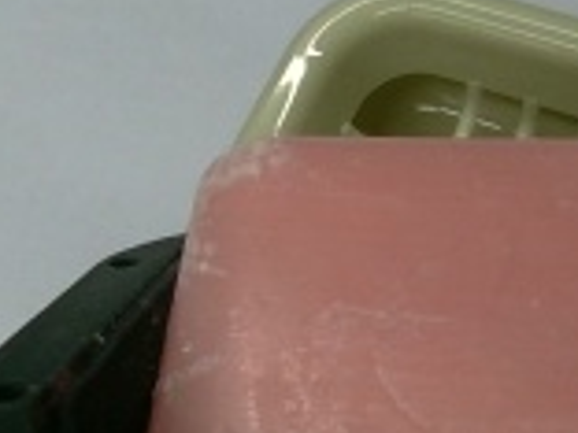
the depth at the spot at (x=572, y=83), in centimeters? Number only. 11.6
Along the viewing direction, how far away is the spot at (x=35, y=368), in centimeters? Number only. 7.3
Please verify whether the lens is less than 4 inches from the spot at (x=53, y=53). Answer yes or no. no
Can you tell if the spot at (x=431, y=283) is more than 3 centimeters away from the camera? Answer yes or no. yes
